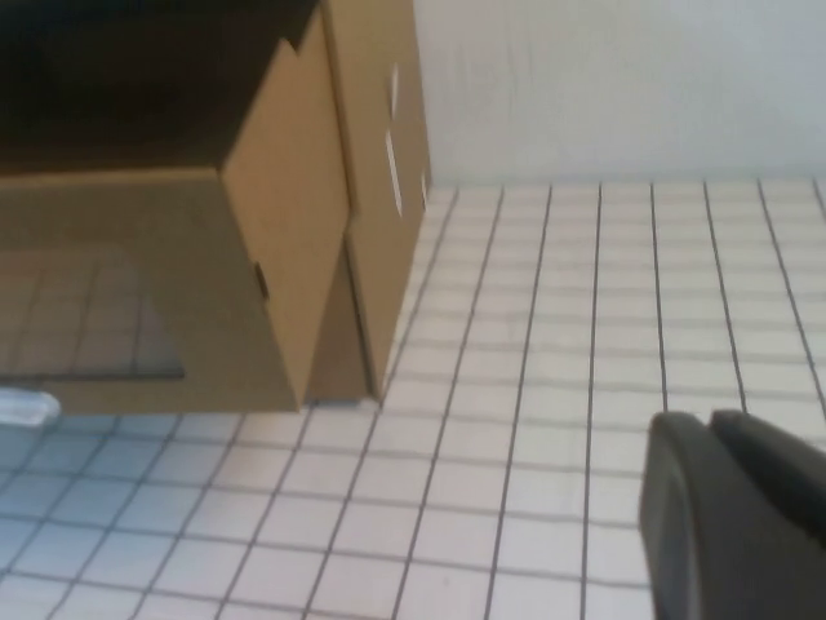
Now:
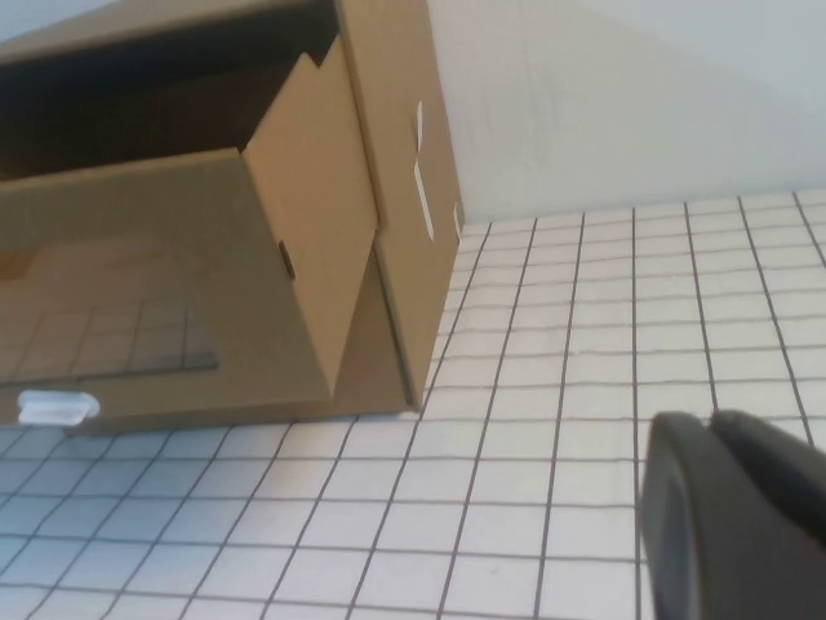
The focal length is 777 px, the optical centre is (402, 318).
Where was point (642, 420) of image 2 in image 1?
[595, 427]
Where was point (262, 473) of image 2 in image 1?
[219, 458]
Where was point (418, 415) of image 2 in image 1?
[378, 405]
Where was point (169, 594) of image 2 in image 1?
[124, 587]
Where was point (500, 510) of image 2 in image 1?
[454, 516]
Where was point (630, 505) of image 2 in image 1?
[579, 519]
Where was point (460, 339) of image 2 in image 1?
[422, 322]
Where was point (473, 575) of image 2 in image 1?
[425, 585]
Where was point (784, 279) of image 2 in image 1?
[742, 280]
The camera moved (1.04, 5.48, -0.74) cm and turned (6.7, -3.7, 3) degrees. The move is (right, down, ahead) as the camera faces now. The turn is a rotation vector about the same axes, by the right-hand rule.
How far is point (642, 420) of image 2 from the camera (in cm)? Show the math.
Match in image 1: (595, 427)
Lens distortion: small
With the camera's turn undone = (595, 427) rotated by (-6.7, 3.7, -3) degrees = (663, 512)
Shift in y = 512 − 420 = 92 px
Pixels from centre = 512 − 318 = 194 px
Depth = (focal length × move down − pixels from centre × move ahead) / shift = (777 × 5.48 − 194 × (-0.74)) / 92 = (4257.96 − (-143.56)) / 92 = 4401.52 / 92 = 47.8 cm
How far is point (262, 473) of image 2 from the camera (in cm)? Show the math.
Match in image 1: (219, 458)
Lens distortion: small
With the camera's turn undone = (219, 458) rotated by (-6.7, 3.7, -3) degrees = (277, 560)
Shift in y = 560 − 473 = 87 px
Pixels from centre = 560 − 318 = 242 px
Depth = (focal length × move down − pixels from centre × move ahead) / shift = (777 × 5.48 − 242 × (-0.74)) / 87 = (4257.96 − (-179.08)) / 87 = 4437.04 / 87 = 51.0 cm
